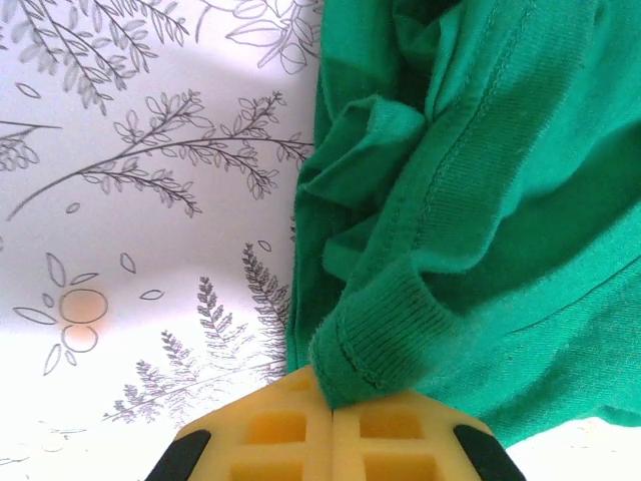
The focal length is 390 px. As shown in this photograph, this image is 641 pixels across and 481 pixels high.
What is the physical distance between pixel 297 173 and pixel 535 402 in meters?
0.110

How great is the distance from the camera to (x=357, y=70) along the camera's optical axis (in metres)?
0.124

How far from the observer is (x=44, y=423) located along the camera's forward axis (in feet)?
0.386

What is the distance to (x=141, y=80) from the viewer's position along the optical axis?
0.380 feet

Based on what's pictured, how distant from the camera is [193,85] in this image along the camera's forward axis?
0.395ft

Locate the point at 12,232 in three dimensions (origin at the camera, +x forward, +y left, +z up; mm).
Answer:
(110, 89, 2)

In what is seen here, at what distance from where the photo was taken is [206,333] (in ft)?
0.425

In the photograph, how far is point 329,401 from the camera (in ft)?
0.234

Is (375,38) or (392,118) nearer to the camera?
(392,118)

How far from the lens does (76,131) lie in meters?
0.112

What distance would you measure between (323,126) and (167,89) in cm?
5.0

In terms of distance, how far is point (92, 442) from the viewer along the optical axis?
4.82 inches

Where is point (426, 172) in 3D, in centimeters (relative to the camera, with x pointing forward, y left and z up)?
(9.0, -2.3, 1.6)

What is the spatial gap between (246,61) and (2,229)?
87 millimetres

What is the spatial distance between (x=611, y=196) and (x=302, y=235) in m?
0.094

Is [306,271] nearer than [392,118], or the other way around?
[392,118]
